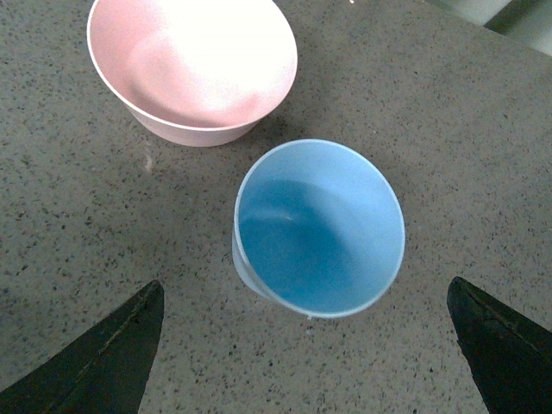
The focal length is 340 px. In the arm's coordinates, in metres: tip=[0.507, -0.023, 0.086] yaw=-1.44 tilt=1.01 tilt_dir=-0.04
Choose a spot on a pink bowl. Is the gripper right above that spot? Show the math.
Pink bowl: at (198, 68)
Spot straight below the gripper: (274, 308)
Error right in the image ≈ -0.043 m
Error up in the image ≈ 0.174 m
Image right, in the arm's axes = (cos(yaw), sin(yaw)) = (cos(-1.44), sin(-1.44)) = (0.130, -0.991)
Image up, in the arm's axes = (-sin(yaw), cos(yaw)) = (0.991, 0.130)
Move = error right × image right + error up × image up = -0.043 × (0.130, -0.991) + 0.174 × (0.991, 0.130) = (0.167, 0.065) m
New position = tip + move = (0.507, -0.023) + (0.167, 0.065) = (0.674, 0.042) m
Distance to move = √(0.167² + 0.065²) = 0.179 m
Lined up (within 0.02 m)? 0.179 ≥ 0.02, so no
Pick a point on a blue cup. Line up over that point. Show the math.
Blue cup: at (319, 235)
Spot straight below the gripper: (274, 308)
Error right in the image ≈ 0.045 m
Error up in the image ≈ 0.059 m
Image right, in the arm's axes = (cos(yaw), sin(yaw)) = (cos(-1.44), sin(-1.44)) = (0.130, -0.991)
Image up, in the arm's axes = (-sin(yaw), cos(yaw)) = (0.991, 0.130)
Move = error right × image right + error up × image up = 0.045 × (0.130, -0.991) + 0.059 × (0.991, 0.130) = (0.064, -0.037) m
New position = tip + move = (0.507, -0.023) + (0.064, -0.037) = (0.571, -0.060) m
Distance to move = √(0.064² + (-0.037)²) = 0.074 m
Lined up to begin with (within 0.02 m)? 0.074 ≥ 0.02, so no
